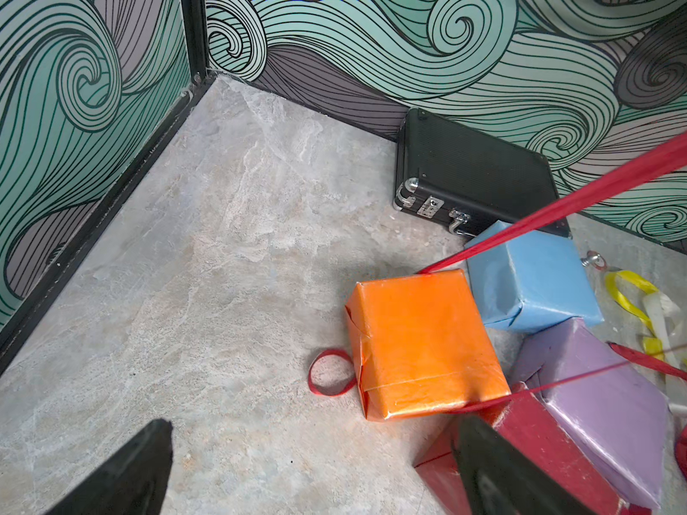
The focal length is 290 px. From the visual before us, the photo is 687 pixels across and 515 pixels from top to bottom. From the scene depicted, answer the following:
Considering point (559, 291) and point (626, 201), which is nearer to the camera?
point (559, 291)

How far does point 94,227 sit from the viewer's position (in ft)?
1.216

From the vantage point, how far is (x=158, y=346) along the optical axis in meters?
0.299

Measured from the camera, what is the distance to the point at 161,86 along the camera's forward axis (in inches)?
18.46

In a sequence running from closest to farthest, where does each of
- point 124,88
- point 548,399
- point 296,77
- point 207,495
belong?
1. point 207,495
2. point 548,399
3. point 124,88
4. point 296,77

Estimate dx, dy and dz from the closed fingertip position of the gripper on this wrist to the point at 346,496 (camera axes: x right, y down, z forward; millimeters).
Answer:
(11, 179, 201)

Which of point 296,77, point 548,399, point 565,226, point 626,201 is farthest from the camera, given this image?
point 626,201

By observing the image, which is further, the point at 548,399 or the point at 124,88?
the point at 124,88

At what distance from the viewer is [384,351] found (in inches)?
11.71

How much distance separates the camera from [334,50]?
53.3 centimetres

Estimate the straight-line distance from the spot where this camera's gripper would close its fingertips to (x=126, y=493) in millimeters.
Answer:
52

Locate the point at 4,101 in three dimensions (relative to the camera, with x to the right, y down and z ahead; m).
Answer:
(-0.323, -0.140, 0.244)

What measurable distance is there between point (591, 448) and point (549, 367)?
7.8cm

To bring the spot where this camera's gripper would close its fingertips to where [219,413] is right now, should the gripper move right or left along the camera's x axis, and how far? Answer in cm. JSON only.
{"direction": "left", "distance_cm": 12.2}

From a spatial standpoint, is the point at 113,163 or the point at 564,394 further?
the point at 113,163

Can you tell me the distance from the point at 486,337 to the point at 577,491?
0.480 ft

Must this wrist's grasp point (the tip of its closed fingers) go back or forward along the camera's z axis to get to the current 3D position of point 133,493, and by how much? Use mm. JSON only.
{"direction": "back", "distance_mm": 27}

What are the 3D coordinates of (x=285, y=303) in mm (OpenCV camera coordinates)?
(-77, 56, 370)

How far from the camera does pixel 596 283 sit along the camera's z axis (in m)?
0.580

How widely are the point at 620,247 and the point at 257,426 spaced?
77.6cm

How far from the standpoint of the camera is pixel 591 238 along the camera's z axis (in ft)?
2.113

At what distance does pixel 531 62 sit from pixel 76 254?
74.1cm

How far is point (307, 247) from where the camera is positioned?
421 millimetres

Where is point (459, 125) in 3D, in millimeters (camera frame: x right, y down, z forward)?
(214, -232, 576)

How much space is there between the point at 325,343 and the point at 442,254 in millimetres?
251

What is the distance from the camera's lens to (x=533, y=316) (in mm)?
410

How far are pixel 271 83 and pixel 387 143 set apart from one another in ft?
0.869
